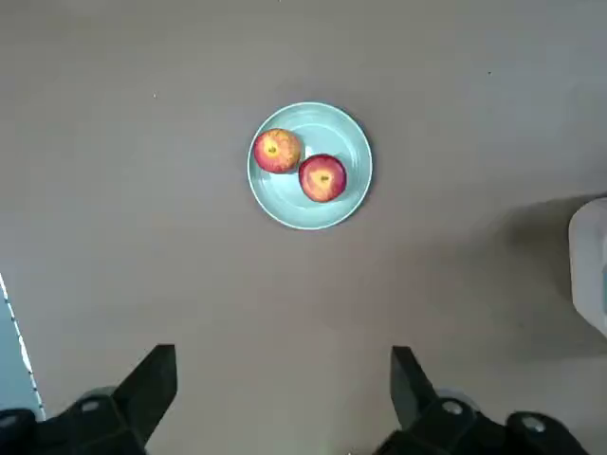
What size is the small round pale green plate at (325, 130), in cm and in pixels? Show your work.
Physical size ~ 19.9 cm
Edge pixels: (310, 102), (310, 228)
Apparent size = 228 - 102 = 126 px
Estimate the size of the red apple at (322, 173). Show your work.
Physical size ~ 6.8 cm
Edge pixels: (322, 154), (322, 201)
Apparent size = 201 - 154 = 47 px
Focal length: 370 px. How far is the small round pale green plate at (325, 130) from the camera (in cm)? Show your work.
Distance from the camera = focal length * physical size / apparent size = 370 * 19.9 / 126 = 58.4 cm
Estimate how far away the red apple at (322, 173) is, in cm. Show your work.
Distance from the camera = focal length * physical size / apparent size = 370 * 6.8 / 47 = 53.5 cm
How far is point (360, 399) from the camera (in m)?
0.66
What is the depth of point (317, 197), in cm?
55.0
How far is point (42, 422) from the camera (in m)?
0.10
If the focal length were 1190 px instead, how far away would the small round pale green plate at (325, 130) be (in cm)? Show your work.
Distance from the camera = focal length * physical size / apparent size = 1190 * 19.9 / 126 = 187.9 cm
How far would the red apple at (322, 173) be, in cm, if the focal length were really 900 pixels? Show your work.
Distance from the camera = focal length * physical size / apparent size = 900 * 6.8 / 47 = 130.2 cm
